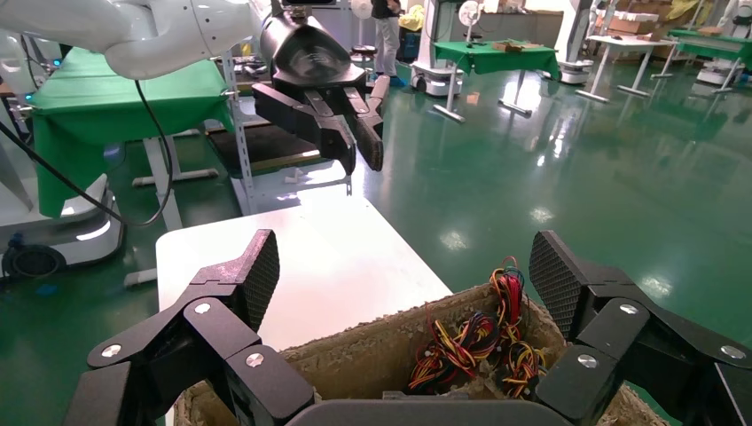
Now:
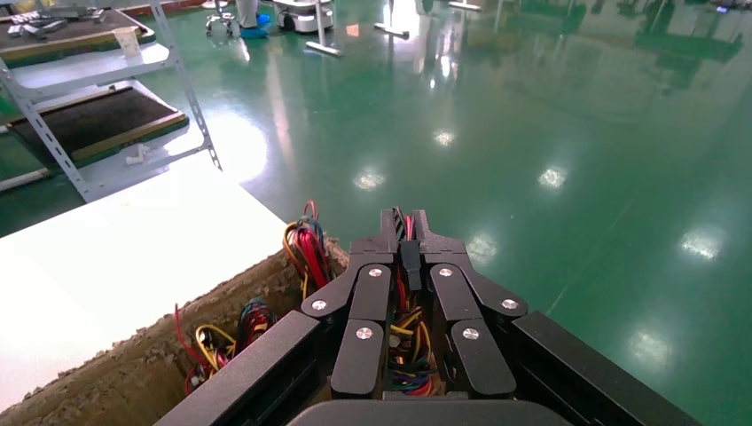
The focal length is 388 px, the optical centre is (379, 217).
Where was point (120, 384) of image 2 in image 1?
[383, 341]
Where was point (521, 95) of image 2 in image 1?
[638, 192]
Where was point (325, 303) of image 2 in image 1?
[624, 311]
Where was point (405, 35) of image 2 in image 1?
[527, 114]
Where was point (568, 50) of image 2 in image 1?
[698, 156]
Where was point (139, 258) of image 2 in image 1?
[313, 262]
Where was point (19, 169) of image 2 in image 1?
[189, 165]
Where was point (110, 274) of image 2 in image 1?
[292, 269]
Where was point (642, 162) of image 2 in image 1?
out of view
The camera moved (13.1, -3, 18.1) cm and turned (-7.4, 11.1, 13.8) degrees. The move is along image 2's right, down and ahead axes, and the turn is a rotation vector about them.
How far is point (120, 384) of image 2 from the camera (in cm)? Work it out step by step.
Match in image 1: (383, 341)
Lens distortion: small
Without the rotation = (383, 341) rotated by (7.4, -11.1, -13.8) degrees = (332, 293)
Parallax in x = 332 − 120 = 212 px
Pixels from centre = 332 − 379 = -47 px
Depth = (focal length × move right − pixels from centre × move ahead) ÷ parallax = (388 × 13.1 − (-47) × 18.1) ÷ 212 = (5082.8 − (-850.7)) ÷ 212 = 5933.5 ÷ 212 = 28.0 cm
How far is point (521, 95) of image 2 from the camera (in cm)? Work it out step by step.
Match in image 1: (638, 192)
Lens distortion: small
Without the rotation = (638, 192) rotated by (7.4, -11.1, -13.8) degrees = (528, 98)
Parallax in x = 528 − 521 = 7 px, too small to triangulate
Depth ≈ 289.9 cm
